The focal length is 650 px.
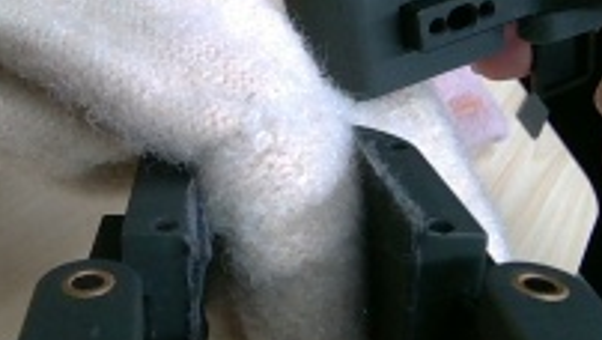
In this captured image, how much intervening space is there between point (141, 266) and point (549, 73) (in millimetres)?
134

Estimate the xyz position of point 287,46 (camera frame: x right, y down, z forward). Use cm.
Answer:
(-0.2, -1.8, 9.5)

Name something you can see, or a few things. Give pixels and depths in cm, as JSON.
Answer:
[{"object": "cream-coloured fuzzy knit glove", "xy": [31, 19], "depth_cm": 8.3}]

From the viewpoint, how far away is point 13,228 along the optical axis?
19.1cm

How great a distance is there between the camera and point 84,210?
21.0cm

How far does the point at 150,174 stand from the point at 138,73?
0.014m

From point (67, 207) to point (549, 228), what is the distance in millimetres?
320

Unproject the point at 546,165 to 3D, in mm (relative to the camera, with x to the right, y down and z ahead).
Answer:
(165, -4, 464)

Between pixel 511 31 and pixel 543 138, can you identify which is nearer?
pixel 511 31

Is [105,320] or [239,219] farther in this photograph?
[239,219]

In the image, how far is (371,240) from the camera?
0.092 m

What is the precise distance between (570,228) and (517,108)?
88 mm

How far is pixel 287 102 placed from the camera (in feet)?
0.298

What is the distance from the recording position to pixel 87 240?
0.678 ft

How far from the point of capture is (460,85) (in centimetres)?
39.2

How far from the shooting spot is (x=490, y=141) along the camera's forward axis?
394mm

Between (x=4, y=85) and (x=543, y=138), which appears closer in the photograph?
(x=4, y=85)

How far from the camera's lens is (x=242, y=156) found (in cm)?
8.7
